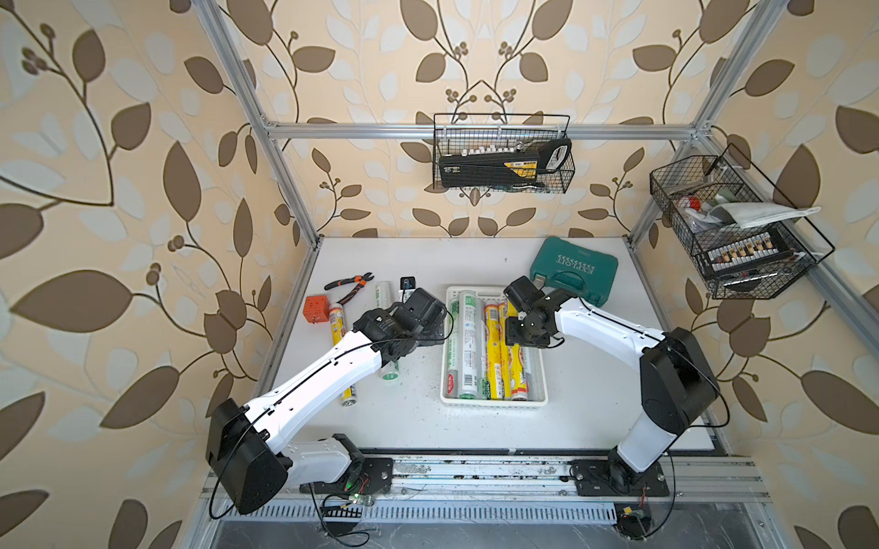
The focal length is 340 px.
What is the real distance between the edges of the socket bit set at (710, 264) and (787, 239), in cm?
12.7
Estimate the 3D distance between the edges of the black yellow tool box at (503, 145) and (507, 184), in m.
0.10
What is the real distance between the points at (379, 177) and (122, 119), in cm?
60.1
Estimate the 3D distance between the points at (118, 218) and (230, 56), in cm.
47.7
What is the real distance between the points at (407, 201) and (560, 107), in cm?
54.3
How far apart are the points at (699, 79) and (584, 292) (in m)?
0.61
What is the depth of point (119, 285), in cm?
55.9
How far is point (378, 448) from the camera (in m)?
0.81
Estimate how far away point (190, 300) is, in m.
0.71
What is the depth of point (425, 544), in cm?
68.4
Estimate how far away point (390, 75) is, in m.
0.84
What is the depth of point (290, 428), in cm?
41.6
